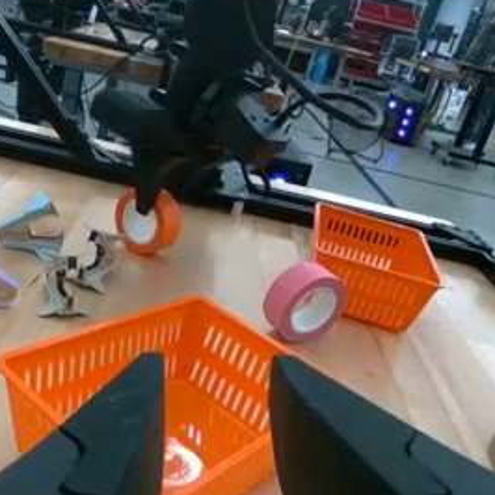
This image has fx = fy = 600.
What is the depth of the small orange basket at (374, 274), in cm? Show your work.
Actual span ≈ 10.8 cm
Edge pixels: (312, 253), (437, 289)
Span in the image = √((437 − 312)² + (289 − 253)²) = 130 px
Distance = focal length × actual span / span in the image = 600 × 10.8 / 130 = 49.8 cm
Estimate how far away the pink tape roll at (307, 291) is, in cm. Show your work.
Actual span ≈ 5.9 cm
Edge pixels: (276, 329), (331, 274)
Span in the image = √((331 − 276)² + (329 − 274)²) = 78 px
Distance = focal length × actual span / span in the image = 600 × 5.9 / 78 = 45.4 cm
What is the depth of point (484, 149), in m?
4.111
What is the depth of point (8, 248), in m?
0.515
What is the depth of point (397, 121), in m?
3.894
